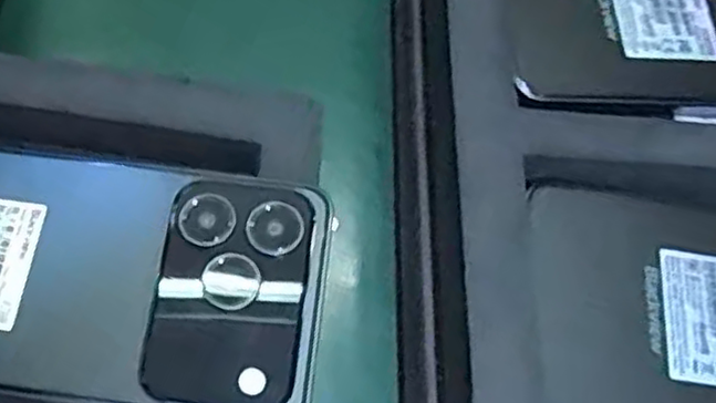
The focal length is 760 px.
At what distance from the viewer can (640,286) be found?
0.239m

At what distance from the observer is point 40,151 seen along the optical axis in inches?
9.14

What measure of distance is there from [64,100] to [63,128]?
0.036ft

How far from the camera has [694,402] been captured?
0.227m

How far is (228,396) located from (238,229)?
4.9 cm

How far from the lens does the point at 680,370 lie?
22.9 cm

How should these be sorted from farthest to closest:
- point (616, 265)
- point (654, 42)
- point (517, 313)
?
point (654, 42) > point (616, 265) > point (517, 313)

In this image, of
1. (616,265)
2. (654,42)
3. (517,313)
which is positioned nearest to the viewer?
(517,313)

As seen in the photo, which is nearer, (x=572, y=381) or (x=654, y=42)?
(x=572, y=381)

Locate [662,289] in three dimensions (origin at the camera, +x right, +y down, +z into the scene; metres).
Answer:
(0.088, 0.026, 0.237)

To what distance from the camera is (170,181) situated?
22.7 centimetres

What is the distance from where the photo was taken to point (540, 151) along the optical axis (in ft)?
0.777

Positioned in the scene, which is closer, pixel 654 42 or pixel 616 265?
pixel 616 265

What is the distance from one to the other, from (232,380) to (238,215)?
0.160 ft

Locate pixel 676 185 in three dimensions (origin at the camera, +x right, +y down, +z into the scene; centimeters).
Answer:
(9.7, -0.4, 25.0)

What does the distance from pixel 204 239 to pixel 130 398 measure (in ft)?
0.164

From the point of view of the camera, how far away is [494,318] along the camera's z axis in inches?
8.25

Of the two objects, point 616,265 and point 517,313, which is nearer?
point 517,313

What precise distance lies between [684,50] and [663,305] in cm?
9.6

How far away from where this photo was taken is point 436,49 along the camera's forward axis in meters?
0.264

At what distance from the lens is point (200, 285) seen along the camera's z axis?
214 millimetres

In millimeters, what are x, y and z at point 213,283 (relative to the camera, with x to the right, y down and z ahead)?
(-42, 24, 215)

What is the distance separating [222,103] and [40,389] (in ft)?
0.363
